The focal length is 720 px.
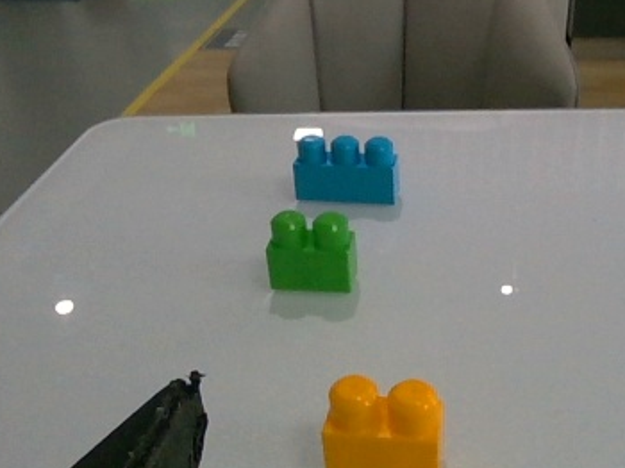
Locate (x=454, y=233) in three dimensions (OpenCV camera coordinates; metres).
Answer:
(0.126, -0.001, 0.622)

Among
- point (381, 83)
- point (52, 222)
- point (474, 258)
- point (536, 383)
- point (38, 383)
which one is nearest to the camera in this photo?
point (536, 383)

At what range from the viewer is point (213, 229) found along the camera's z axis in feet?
2.179

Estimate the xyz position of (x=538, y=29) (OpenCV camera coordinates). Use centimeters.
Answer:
(31.4, -28.6, 95.8)

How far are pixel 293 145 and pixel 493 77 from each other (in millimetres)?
360

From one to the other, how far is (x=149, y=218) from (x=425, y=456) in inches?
15.85

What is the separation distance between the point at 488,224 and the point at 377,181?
0.110 m

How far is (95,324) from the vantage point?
562 mm

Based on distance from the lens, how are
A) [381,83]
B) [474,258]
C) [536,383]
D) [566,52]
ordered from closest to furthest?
[536,383], [474,258], [566,52], [381,83]

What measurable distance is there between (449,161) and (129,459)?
27.28 inches

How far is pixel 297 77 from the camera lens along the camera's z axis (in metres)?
1.035

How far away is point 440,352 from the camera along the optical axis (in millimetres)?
490

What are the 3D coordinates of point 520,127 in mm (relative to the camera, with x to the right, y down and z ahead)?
(244, -125, 812)

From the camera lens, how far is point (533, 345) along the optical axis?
0.487 meters

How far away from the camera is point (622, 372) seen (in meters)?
0.454

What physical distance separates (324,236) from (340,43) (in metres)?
0.594

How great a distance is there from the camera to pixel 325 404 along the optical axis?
0.459m

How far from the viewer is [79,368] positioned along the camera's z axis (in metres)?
0.520

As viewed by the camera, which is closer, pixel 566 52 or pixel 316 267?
pixel 316 267

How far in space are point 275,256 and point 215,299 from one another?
0.205ft

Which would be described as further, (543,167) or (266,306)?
(543,167)

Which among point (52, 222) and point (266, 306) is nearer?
point (266, 306)

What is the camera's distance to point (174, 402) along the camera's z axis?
0.095 meters
